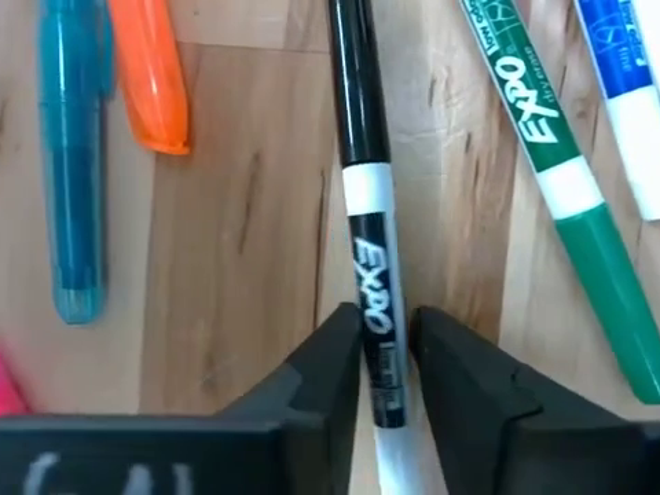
depth offset pixel x=396, y=202 relative to pixel x=469, y=407:
2.2cm
deeper object, pixel x=477, y=439 vs pixel x=323, y=180:
pixel x=323, y=180
lens-to-pixel x=190, y=156 distance:
9.6cm
